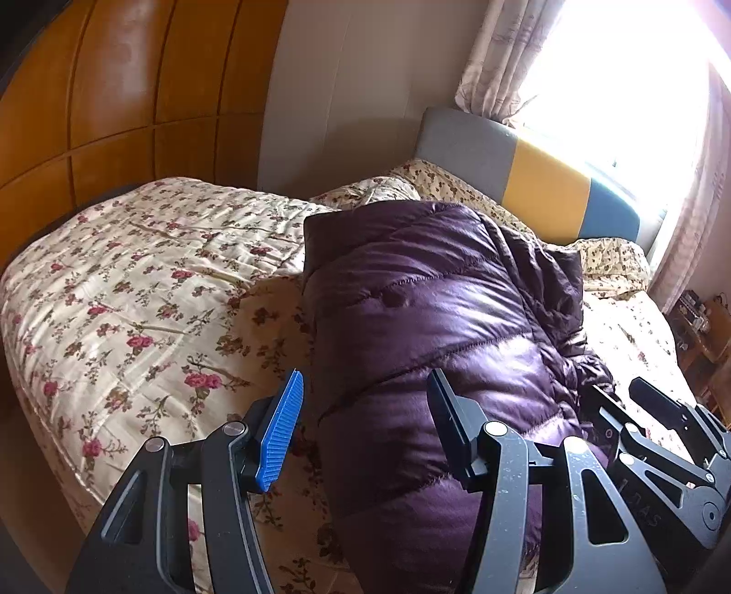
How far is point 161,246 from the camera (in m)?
0.34

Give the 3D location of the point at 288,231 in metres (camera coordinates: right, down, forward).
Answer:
(-0.116, -0.115, 0.412)

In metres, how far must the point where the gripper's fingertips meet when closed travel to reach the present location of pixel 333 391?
0.04

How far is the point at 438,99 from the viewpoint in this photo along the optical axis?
1038mm

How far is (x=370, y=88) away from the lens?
43.14 inches

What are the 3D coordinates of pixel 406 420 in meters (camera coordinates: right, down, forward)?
(0.019, 0.053, 0.123)

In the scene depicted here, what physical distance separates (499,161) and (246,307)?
1.04m

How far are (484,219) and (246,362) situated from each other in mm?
244

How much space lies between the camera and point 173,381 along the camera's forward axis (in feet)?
0.61

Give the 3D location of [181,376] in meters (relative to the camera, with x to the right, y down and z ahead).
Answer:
(-0.149, 0.057, 0.190)

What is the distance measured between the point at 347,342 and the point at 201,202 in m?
0.48

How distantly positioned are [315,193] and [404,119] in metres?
0.65

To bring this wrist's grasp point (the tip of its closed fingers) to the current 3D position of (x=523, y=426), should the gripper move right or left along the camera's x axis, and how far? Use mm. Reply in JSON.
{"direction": "right", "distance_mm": 77}

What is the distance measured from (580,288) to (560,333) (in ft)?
0.18

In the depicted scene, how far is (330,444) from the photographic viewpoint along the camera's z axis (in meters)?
0.14

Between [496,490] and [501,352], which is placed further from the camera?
[501,352]

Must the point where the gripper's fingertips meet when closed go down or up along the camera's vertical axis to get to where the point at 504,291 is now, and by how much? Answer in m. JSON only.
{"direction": "up", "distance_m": 0.046}

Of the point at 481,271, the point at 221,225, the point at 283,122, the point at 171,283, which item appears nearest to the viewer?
the point at 481,271

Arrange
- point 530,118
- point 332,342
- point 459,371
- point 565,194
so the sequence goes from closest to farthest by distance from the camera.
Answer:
point 459,371 → point 332,342 → point 565,194 → point 530,118

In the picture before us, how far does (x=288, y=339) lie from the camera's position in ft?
0.81

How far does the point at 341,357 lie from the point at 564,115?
1602mm

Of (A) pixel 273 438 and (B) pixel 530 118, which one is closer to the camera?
(A) pixel 273 438

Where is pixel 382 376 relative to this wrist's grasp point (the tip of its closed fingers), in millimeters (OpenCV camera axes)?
(9, 2, 13)

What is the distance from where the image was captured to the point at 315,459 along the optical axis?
0.17 metres

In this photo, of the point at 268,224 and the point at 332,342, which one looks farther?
the point at 268,224

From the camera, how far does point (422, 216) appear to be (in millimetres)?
240

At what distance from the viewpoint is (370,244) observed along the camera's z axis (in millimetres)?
233
